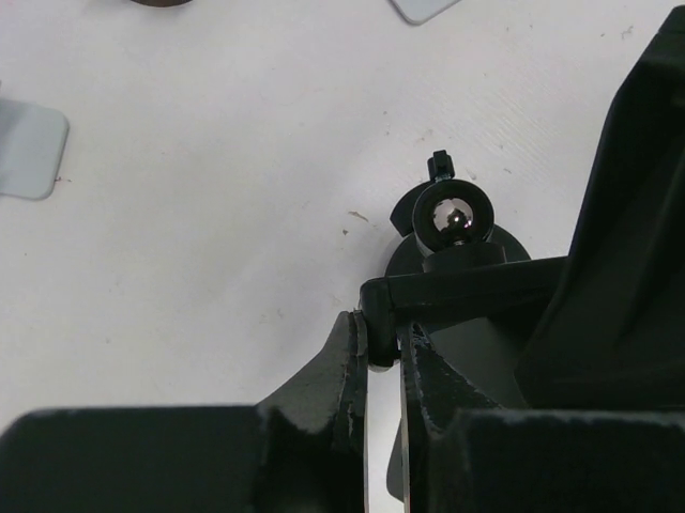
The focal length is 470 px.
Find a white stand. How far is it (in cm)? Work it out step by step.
Position in the image: (23, 130)
Edges: (8, 195), (24, 103)
Apparent size = √((24 - 8)² + (195 - 103)²) = 93 px
Real size ≈ 6.6 cm
Depth = focal length · real size / apparent size = 470 · 6.6 / 93 = 33.4 cm
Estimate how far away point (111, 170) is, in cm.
33.3
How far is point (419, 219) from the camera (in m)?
0.150
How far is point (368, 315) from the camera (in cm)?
12.9
